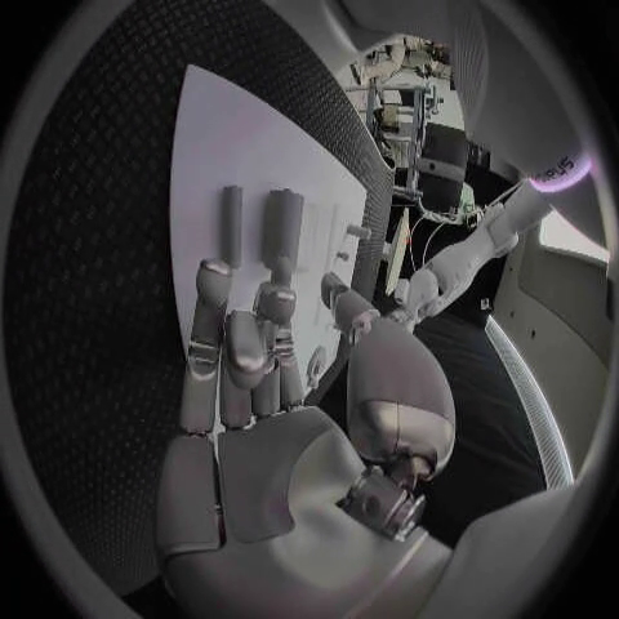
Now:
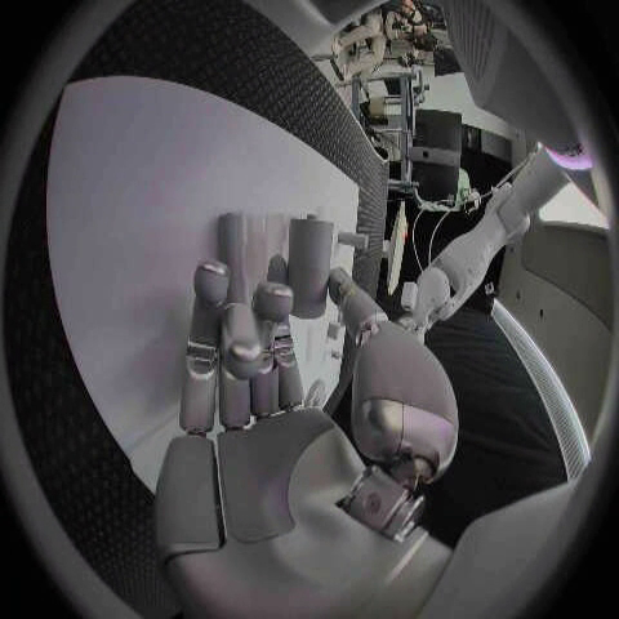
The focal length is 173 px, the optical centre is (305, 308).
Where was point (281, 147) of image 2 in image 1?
[313, 155]
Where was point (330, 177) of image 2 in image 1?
[344, 180]
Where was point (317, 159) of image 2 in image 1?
[336, 166]
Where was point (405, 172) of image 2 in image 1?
[411, 180]
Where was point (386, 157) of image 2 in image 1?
[392, 167]
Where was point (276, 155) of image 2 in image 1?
[310, 161]
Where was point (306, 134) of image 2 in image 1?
[330, 146]
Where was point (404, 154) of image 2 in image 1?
[411, 163]
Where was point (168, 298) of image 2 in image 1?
[237, 241]
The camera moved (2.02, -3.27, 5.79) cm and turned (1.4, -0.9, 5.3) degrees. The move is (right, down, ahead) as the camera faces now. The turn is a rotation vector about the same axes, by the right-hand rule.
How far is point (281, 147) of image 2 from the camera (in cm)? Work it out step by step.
Match in image 1: (313, 155)
Lens distortion: too large to triangulate
Depth ≈ 12.8 cm
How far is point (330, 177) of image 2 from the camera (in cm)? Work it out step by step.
Match in image 1: (344, 180)
Lens distortion: too large to triangulate
Depth ≈ 20.4 cm
